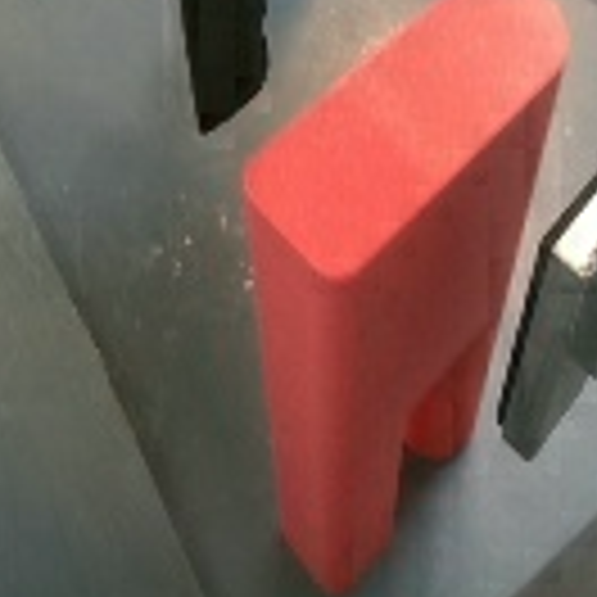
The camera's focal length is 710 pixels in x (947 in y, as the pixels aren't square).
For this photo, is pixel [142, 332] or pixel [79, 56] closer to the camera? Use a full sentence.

Depth-wise, of pixel [142, 332] and pixel [79, 56], the nearer is pixel [142, 332].

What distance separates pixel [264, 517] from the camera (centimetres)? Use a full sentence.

Pixel [264, 517] is at a depth of 19.2 centimetres.

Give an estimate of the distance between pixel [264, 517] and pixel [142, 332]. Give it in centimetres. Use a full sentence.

The straight-line distance between pixel [264, 517] and pixel [142, 332] is 6.2 centimetres.

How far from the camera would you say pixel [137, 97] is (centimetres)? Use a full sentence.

From where the picture was taken, pixel [137, 97] is about 27.1 centimetres away.

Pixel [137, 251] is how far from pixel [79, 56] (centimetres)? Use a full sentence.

Measured point to point, pixel [79, 56] and pixel [137, 251] are 8.1 centimetres apart.

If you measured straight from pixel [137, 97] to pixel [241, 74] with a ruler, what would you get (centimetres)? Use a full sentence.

The direct distance between pixel [137, 97] and pixel [241, 74] works out to 10.9 centimetres.

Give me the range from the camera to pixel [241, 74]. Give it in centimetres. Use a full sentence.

By my estimate, pixel [241, 74] is 17.4 centimetres from the camera.

